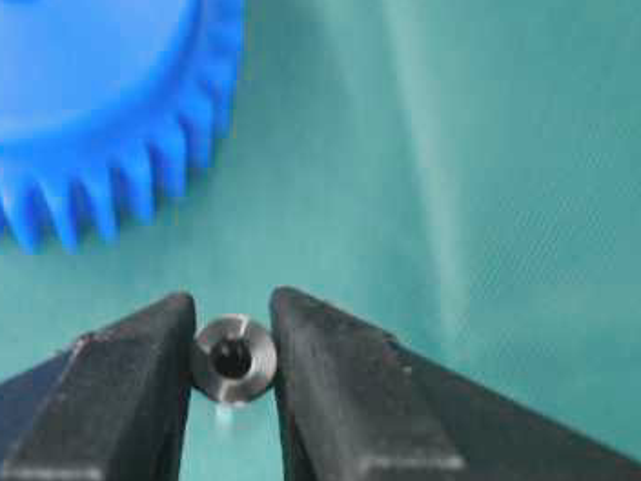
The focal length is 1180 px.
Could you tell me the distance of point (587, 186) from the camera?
27.8 centimetres

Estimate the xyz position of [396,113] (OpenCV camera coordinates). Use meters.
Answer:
(0.017, -0.029, 0.277)

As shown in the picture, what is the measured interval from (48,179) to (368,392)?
0.380 ft

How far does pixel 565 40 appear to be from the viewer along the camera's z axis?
28.8 centimetres

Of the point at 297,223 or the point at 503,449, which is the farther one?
the point at 297,223

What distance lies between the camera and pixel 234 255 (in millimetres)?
263

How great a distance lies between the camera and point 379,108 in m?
0.277

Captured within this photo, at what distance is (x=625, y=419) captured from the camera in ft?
0.858

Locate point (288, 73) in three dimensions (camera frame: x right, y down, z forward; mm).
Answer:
(-7, -39, 277)

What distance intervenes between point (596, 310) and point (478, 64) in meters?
0.064

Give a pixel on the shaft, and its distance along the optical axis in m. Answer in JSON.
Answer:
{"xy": [232, 359], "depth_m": 0.156}

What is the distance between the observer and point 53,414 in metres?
0.099

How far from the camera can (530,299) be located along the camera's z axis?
0.268 metres

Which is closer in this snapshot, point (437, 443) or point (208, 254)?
point (437, 443)

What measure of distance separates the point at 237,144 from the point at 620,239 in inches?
3.52

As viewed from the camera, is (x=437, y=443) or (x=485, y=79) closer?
(x=437, y=443)

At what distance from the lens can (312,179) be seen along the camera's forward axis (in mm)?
270

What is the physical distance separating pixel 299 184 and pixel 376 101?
0.091 ft
